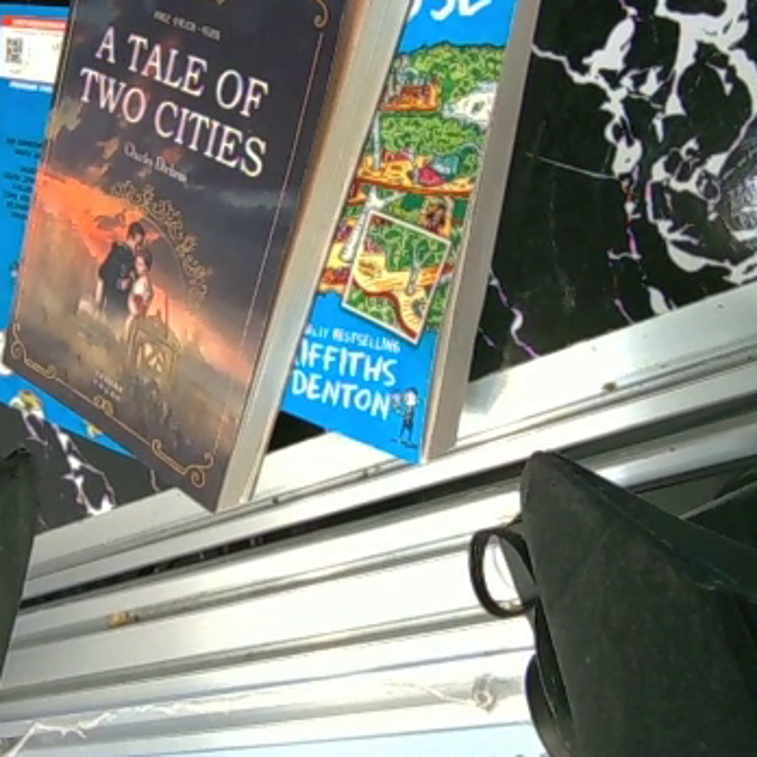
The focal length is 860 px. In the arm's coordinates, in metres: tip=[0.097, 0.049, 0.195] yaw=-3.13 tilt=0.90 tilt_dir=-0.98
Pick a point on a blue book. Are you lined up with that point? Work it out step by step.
Blue book: at (381, 364)
Spot straight below the gripper: (579, 349)
Offset right in the picture ≈ -0.063 m
Offset up in the picture ≈ -0.006 m
Picture right, in the arm's axes = (cos(yaw), sin(yaw)) = (cos(-3.13), sin(-3.13)) = (-1.000, -0.012)
Picture up, in the arm's axes = (-sin(yaw), cos(yaw)) = (0.012, -1.000)
Move = offset right × picture right + offset up × picture up = -0.063 × (-1.000, -0.012) + (-0.006) × (0.012, -1.000) = (0.063, 0.007) m
Goal = tip + move = (0.097, 0.049) + (0.063, 0.007) = (0.160, 0.056) m
Length of the move = √(0.063² + 0.007²) = 0.063 m
Lined up (within 0.02 m)? 0.063 ≥ 0.02, so no
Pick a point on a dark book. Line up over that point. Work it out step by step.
Dark book: at (227, 55)
Spot straight below the gripper: (579, 349)
Offset right in the picture ≈ -0.114 m
Offset up in the picture ≈ 0.105 m
Picture right, in the arm's axes = (cos(yaw), sin(yaw)) = (cos(-3.13), sin(-3.13)) = (-1.000, -0.012)
Picture up, in the arm's axes = (-sin(yaw), cos(yaw)) = (0.012, -1.000)
Move = offset right × picture right + offset up × picture up = -0.114 × (-1.000, -0.012) + 0.105 × (0.012, -1.000) = (0.115, -0.104) m
Goal = tip + move = (0.097, 0.049) + (0.115, -0.104) = (0.212, -0.055) m
Length of the move = √(0.115² + (-0.104)²) = 0.155 m
Lined up before moving (within 0.02 m)? 0.155 ≥ 0.02, so no
